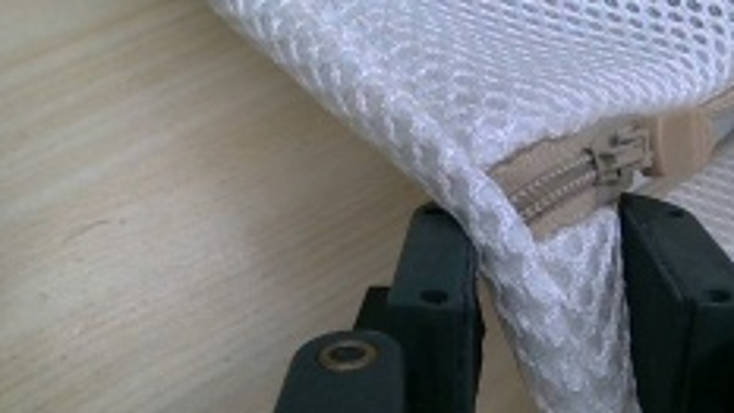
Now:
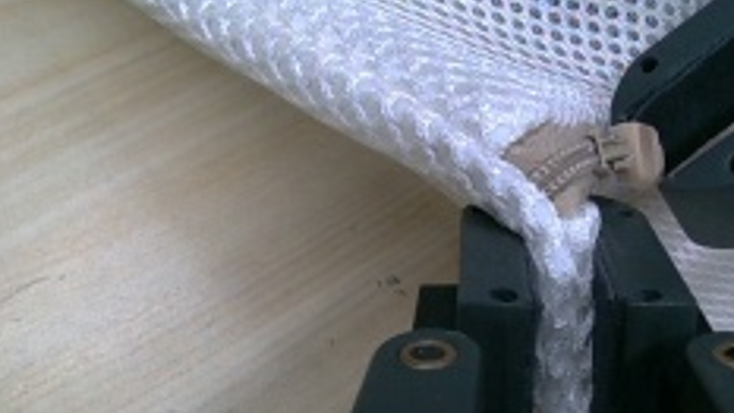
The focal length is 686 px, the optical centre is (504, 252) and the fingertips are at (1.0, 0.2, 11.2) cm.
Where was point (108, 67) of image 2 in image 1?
[171, 17]
